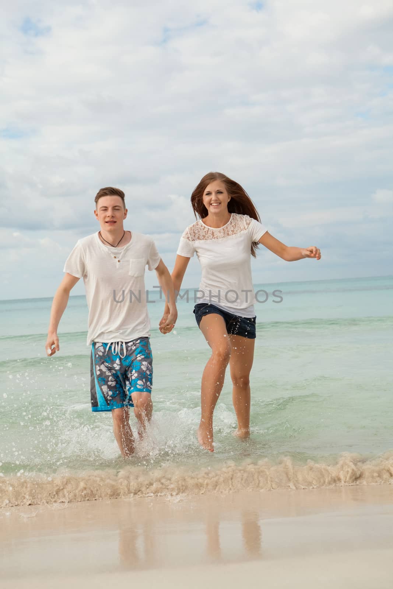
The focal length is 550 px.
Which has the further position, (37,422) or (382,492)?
(37,422)

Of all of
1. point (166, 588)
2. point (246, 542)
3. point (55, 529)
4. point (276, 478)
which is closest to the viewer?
point (166, 588)

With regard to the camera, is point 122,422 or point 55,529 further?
point 122,422

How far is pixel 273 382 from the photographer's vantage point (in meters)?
8.30

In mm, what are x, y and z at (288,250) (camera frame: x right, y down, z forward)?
(848, -407, 5074)

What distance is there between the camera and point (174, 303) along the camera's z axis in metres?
4.84

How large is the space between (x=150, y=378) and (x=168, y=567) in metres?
2.15

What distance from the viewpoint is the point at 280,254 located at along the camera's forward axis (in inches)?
200

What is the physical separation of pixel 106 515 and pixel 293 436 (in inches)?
93.4

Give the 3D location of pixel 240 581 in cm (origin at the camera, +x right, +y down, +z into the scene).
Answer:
(17, 114, 220)

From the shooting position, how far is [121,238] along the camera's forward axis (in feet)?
15.3

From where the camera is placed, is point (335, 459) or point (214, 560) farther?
point (335, 459)

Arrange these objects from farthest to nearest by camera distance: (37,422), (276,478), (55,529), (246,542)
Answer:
(37,422) > (276,478) > (55,529) > (246,542)

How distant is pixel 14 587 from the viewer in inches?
91.1

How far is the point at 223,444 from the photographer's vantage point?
503 cm

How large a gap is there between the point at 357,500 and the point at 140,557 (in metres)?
1.54

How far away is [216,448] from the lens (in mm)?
4898

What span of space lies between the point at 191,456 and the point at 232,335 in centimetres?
115

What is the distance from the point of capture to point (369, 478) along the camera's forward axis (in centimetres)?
389

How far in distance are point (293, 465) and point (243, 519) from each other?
45.2 inches

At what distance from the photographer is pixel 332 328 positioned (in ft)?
56.5

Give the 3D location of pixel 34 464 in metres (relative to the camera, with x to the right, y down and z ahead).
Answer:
(-1.38, 1.45, 4.70)

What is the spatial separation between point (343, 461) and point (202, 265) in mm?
2053
